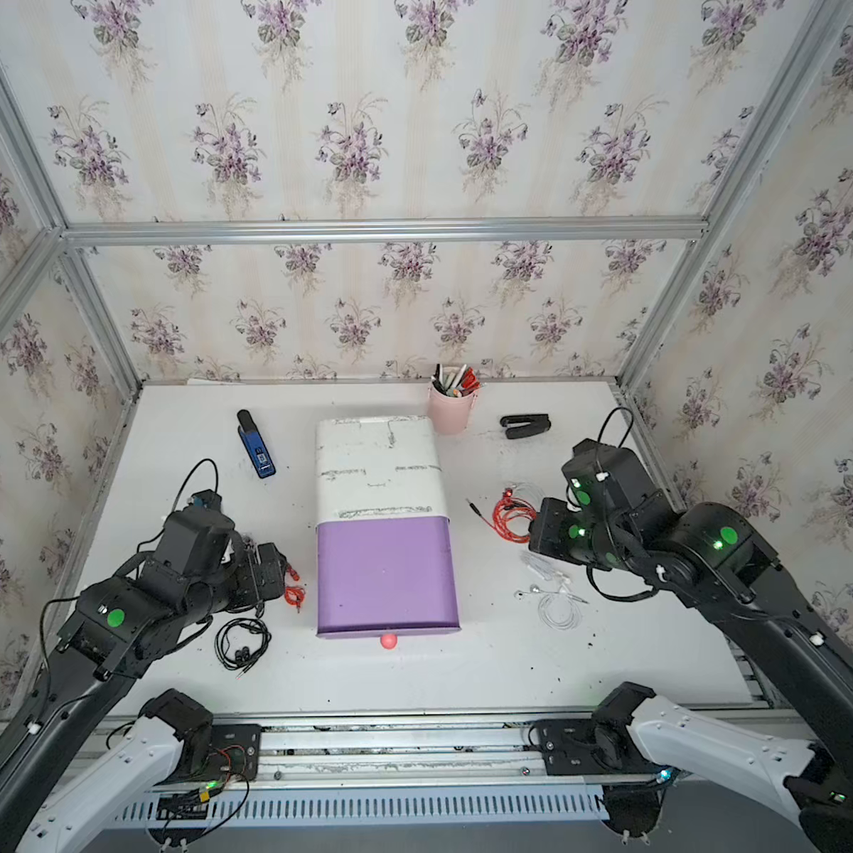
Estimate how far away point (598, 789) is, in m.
0.73
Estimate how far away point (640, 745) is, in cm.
62.4
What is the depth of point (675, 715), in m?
0.61
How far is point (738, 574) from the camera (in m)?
0.42
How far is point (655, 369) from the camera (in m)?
1.20
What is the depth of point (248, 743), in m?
0.76
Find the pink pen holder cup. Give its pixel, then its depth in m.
(453, 392), 1.043 m
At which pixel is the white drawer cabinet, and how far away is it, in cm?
(363, 466), 79.7 cm
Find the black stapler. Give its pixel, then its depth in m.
(534, 423), 1.130 m
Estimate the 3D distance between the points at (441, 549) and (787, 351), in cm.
64.0
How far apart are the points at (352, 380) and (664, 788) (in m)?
0.94
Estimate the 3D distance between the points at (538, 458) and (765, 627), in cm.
69.4
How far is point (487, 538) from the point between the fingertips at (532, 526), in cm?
6.2
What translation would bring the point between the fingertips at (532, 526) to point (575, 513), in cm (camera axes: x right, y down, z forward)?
1.4, -3.4, -10.8
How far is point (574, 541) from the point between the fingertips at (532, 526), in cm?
13.0
